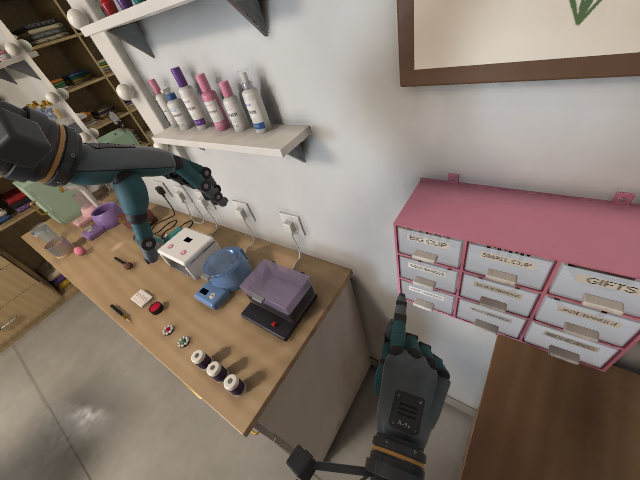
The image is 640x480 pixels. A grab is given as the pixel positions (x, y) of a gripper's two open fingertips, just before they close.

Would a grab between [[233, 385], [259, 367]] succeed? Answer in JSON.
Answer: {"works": false, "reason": "finger_hits_object"}

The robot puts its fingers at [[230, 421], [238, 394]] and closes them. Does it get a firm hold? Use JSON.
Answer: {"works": false, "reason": "finger_hits_object"}

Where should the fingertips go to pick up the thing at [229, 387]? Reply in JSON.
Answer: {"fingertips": [[227, 396], [243, 376]]}

